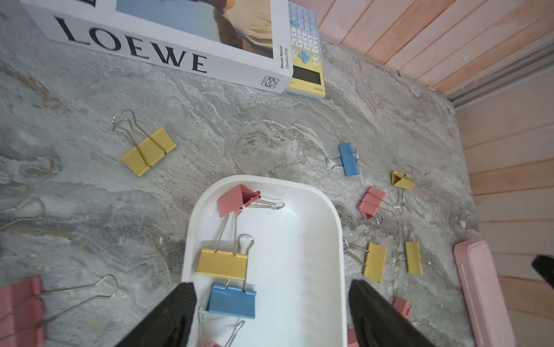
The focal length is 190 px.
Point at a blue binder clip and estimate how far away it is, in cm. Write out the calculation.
Position in the image: (349, 154)
Edge pixels: (327, 167), (358, 156)
Size in the image = √((358 − 327)² + (167 − 156)²) = 33 px
Real size ≈ 5.5 cm
Depth = focal length × real size ÷ size in the image = 190 × 5.5 ÷ 33 = 31.7 cm
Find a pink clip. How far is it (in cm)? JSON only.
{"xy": [237, 199], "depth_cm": 19.5}
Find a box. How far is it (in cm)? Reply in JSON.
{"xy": [231, 45], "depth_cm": 23.8}
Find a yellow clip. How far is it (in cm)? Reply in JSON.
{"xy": [412, 246], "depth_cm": 34.1}
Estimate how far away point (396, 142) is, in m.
0.396
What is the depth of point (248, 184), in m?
0.200
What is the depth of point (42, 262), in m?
0.167
